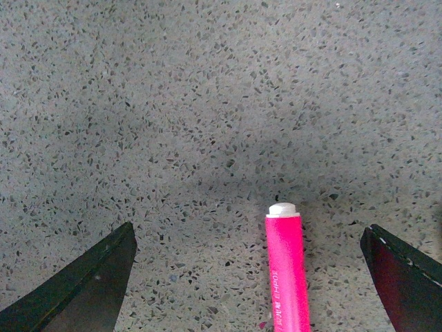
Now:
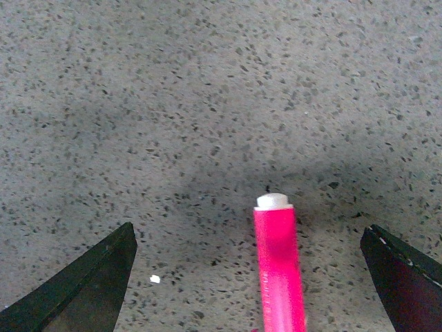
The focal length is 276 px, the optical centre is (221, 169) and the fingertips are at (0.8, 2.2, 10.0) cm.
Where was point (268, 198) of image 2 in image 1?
[279, 206]
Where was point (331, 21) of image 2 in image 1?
[334, 54]
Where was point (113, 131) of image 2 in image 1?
[135, 141]
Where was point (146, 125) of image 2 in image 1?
[167, 137]
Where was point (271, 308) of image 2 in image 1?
[281, 303]
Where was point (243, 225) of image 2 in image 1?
[255, 230]
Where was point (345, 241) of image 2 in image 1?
[342, 245]
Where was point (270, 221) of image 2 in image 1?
[280, 227]
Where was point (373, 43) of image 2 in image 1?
[369, 75]
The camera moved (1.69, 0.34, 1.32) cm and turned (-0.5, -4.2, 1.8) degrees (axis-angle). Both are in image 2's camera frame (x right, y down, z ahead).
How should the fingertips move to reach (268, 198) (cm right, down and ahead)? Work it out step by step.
In image 1: (279, 206)
Lens distortion: small
Without the rotation = (279, 206) rotated by (0.5, 4.2, -1.8) degrees = (302, 202)
Parallax in x = 302 - 268 = 34 px
Pixels from centre = 302 - 221 = 81 px
Depth = (focal length × move right - pixels from centre × move ahead) / parallax = (276 × 1.69 - 81 × 1.32) / 34 = (466.44 - 106.92) / 34 = 359.52 / 34 = 10.6 cm
Right of the camera = (x - centre x) × depth / focal length = (268 - 221) × 10.6 / 276 = 1.8 cm
Down from the camera = (y - centre y) × depth / focal length = (198 - 169) × 10.6 / 276 = 1.1 cm
Offset = (right, down, depth) - fingertips = (1.8, 1.1, 10.6) - (0.8, 2.2, 10.0) = (1.0, -1.1, 0.6) cm
Between the fingers? maybe
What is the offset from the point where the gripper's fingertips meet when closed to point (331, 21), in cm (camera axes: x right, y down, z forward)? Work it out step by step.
In image 1: (334, 54)
Lens distortion: small
Without the rotation = (334, 54) rotated by (0.5, 4.2, -1.8) degrees = (355, 43)
Parallax in x = 355 - 331 = 24 px
Pixels from centre = 355 - 221 = 134 px
Depth = (focal length × move right - pixels from centre × move ahead) / parallax = (276 × 1.69 - 134 × 1.32) / 24 = (466.44 - 176.88) / 24 = 289.56 / 24 = 12.1 cm
Right of the camera = (x - centre x) × depth / focal length = (331 - 221) × 12.1 / 276 = 4.8 cm
Down from the camera = (y - centre y) × depth / focal length = (21 - 169) × 12.1 / 276 = -6.5 cm
Offset = (right, down, depth) - fingertips = (4.8, -6.5, 12.1) - (0.8, 2.2, 10.0) = (4.0, -8.7, 2.1) cm
Between the fingers? no
